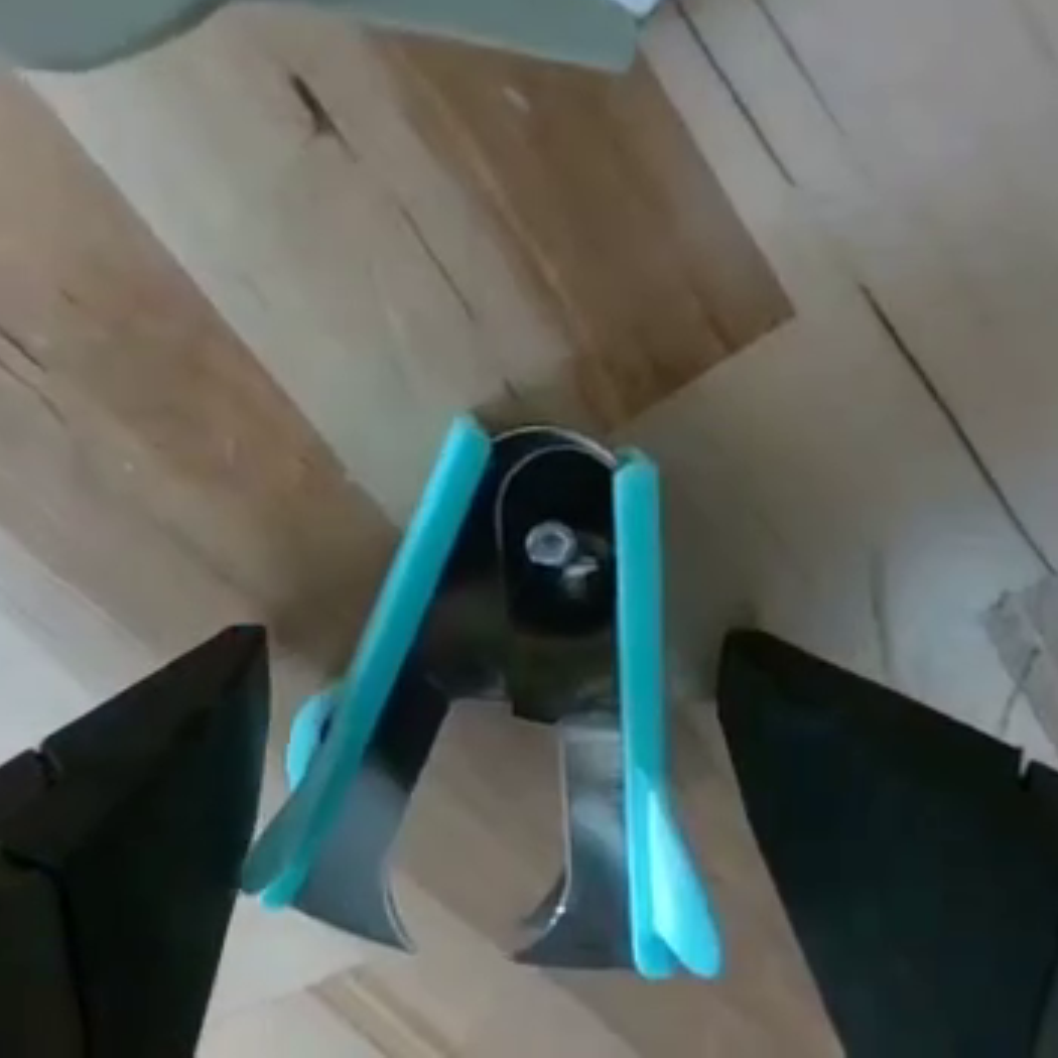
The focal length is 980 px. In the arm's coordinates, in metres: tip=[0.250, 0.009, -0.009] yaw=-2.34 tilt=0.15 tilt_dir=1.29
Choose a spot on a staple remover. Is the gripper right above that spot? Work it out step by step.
Staple remover: at (509, 711)
Going straight down, the gripper lands at: (509, 693)
Error right in the picture: about 0.000 m
Error up in the picture: about 0.000 m
Picture right, in the arm's axes = (cos(yaw), sin(yaw)) = (cos(-2.34), sin(-2.34)) = (-0.696, -0.718)
Picture up, in the arm's axes = (-sin(yaw), cos(yaw)) = (0.718, -0.696)
Move = error right * picture right + error up * picture up = 0.000 * (-0.696, -0.718) + 0.000 * (0.718, -0.696) = (0.000, 0.000) m
Goal = tip + move = (0.250, 0.009) + (0.000, 0.000) = (0.250, 0.009) m
Length of the move = sqrt(0.000^2 + 0.000^2) = 0.000 m
Lined up (within 0.02 m)? 0.000 < 0.02, so yes
